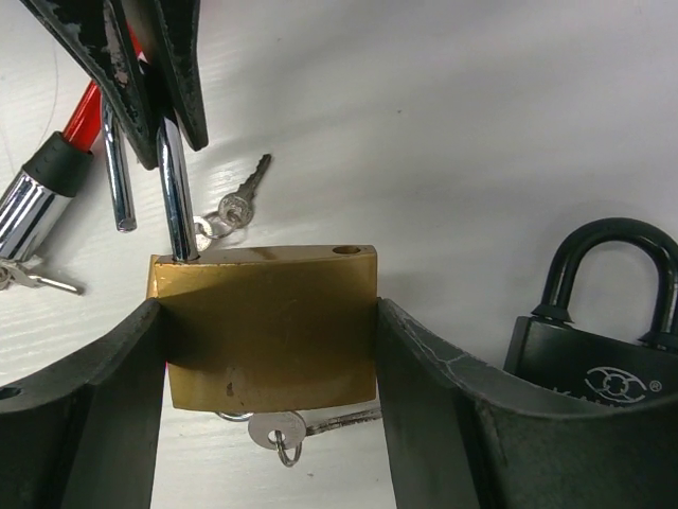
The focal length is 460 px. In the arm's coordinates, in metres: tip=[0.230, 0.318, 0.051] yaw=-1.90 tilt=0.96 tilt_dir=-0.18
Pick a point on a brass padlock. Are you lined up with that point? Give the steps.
Brass padlock: pixel (267, 330)
Where the gripper would land if lowered straight down: (274, 307)
Error right in the image ≈ 0.002 m
Error up in the image ≈ -0.006 m
Image right, in the arm's axes = (cos(yaw), sin(yaw)) = (cos(-1.90), sin(-1.90)) = (-0.323, -0.946)
Image up, in the arm's axes = (-sin(yaw), cos(yaw)) = (0.946, -0.323)
Move = error right × image right + error up × image up = 0.002 × (-0.323, -0.946) + (-0.006) × (0.946, -0.323) = (-0.006, 0.000) m
New position = tip + move = (0.230, 0.318) + (-0.006, 0.000) = (0.224, 0.318) m
Distance to move = √((-0.006)² + 0.000²) = 0.006 m
Lined up (within 0.02 m)? 0.006 < 0.02, so yes
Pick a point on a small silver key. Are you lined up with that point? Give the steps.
Small silver key: pixel (277, 428)
Where the gripper would land if lowered straight down: (274, 307)
Error right in the image ≈ -0.007 m
Error up in the image ≈ -0.050 m
Image right, in the arm's axes = (cos(yaw), sin(yaw)) = (cos(-1.90), sin(-1.90)) = (-0.323, -0.946)
Image up, in the arm's axes = (-sin(yaw), cos(yaw)) = (0.946, -0.323)
Move = error right × image right + error up × image up = -0.007 × (-0.323, -0.946) + (-0.050) × (0.946, -0.323) = (-0.045, 0.023) m
New position = tip + move = (0.230, 0.318) + (-0.045, 0.023) = (0.185, 0.341) m
Distance to move = √((-0.045)² + 0.023²) = 0.051 m
Lined up (within 0.02 m)? 0.051 ≥ 0.02, so no
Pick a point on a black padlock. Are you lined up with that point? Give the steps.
Black padlock: pixel (611, 350)
Where the gripper would land if lowered straight down: (274, 307)
Error right in the image ≈ 0.104 m
Error up in the image ≈ -0.013 m
Image right, in the arm's axes = (cos(yaw), sin(yaw)) = (cos(-1.90), sin(-1.90)) = (-0.323, -0.946)
Image up, in the arm's axes = (-sin(yaw), cos(yaw)) = (0.946, -0.323)
Move = error right × image right + error up × image up = 0.104 × (-0.323, -0.946) + (-0.013) × (0.946, -0.323) = (-0.046, -0.094) m
New position = tip + move = (0.230, 0.318) + (-0.046, -0.094) = (0.184, 0.224) m
Distance to move = √((-0.046)² + (-0.094)²) = 0.105 m
Lined up (within 0.02 m)? 0.105 ≥ 0.02, so no
